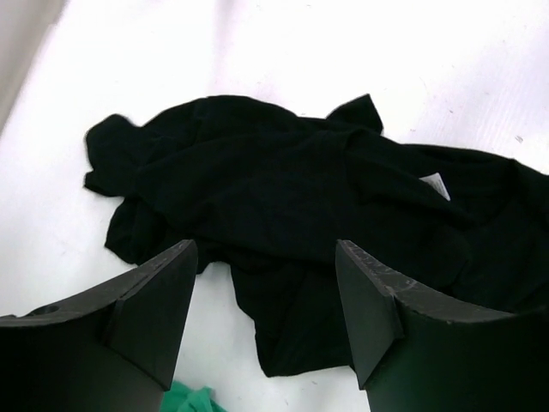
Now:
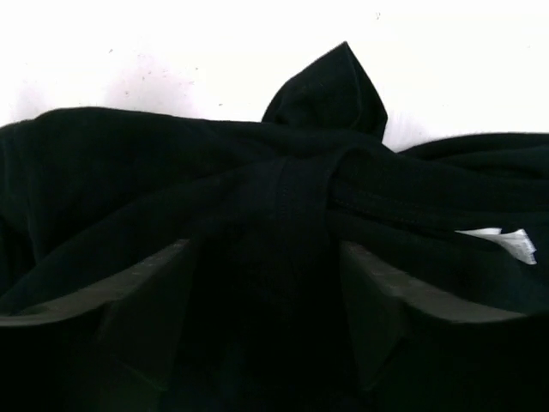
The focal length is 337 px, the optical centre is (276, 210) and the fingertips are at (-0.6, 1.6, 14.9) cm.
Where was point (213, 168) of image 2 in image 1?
[296, 126]
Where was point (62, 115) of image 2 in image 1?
[229, 97]
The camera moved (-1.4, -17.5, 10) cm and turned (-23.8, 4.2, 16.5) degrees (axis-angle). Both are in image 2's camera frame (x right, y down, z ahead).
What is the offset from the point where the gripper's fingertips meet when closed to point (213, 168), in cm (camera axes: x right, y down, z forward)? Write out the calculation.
Match in image 1: (296, 126)
Lens distortion: small
Without the rotation = (296, 126) rotated by (23.8, -4.2, -16.5) degrees = (219, -48)
Parallax in y = -48 − 168 = -216 px
Pixels from centre = -48 − 210 = -258 px
Depth = (focal length × move down − pixels from centre × move ahead) ÷ parallax = (337 × (-17.5) − (-258) × 10) ÷ (-216) = (-5897.5 − (-2580)) ÷ (-216) = -3317.5 ÷ (-216) = 15.4 cm
Right of the camera = (x − centre x) × depth ÷ focal length = (213 − 276) × 15.4 ÷ 337 = -2.9 cm
Down from the camera = (y − centre y) × depth ÷ focal length = (168 − 210) × 15.4 ÷ 337 = -1.9 cm
Offset = (right, down, depth) − fingertips = (-2.9, -1.9, 15.4) − (-0.6, 1.6, 14.9) = (-2.3, -3.5, 0.5) cm
If I closed now, would that point be between the fingertips? no
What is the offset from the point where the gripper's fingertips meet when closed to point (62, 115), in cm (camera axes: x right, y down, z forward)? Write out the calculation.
Match in image 1: (229, 97)
Lens distortion: small
Without the rotation = (229, 97) rotated by (23.8, -4.2, -16.5) degrees = (124, -69)
Parallax in y = -69 − 115 = -184 px
Pixels from centre = -69 − 210 = -279 px
Depth = (focal length × move down − pixels from centre × move ahead) ÷ parallax = (337 × (-17.5) − (-279) × 10) ÷ (-184) = (-5897.5 − (-2790)) ÷ (-184) = -3107.5 ÷ (-184) = 16.9 cm
Right of the camera ≈ -10.9 cm
Down from the camera ≈ -4.8 cm
Offset = (right, down, depth) − fingertips = (-10.9, -4.8, 16.9) − (-0.6, 1.6, 14.9) = (-10.3, -6.4, 2.0) cm
If I closed now, would that point be between the fingertips? no
